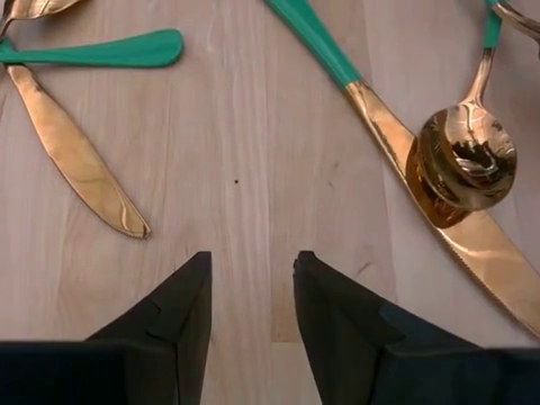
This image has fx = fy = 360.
Input: With pixel columns counted from the left edge, is the centre column minus the knife near <475, 237>'s column negative or positive? Format: JSON
Output: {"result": "negative"}
Input: If the camera were pointing due north, would the teal handle near <304, 21> be east or west of the spoon near <467, 151>? Format: JSON
Output: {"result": "west"}
Input: Which edge should a side-to-side scan start from, right or left, if the spoon near <467, 151> is meant to come after the teal handle near <304, 21>? Format: JSON
Output: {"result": "left"}
Input: If a perception system reported the knife near <475, 237>'s side relative to the gripper in the camera view without error, which side would it report, left or right? Format: JSON
Output: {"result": "right"}
Input: Rotate this image 180 degrees: would the spoon near <467, 151> then appear higher than the teal handle near <304, 21>? Format: JSON
Output: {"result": "yes"}
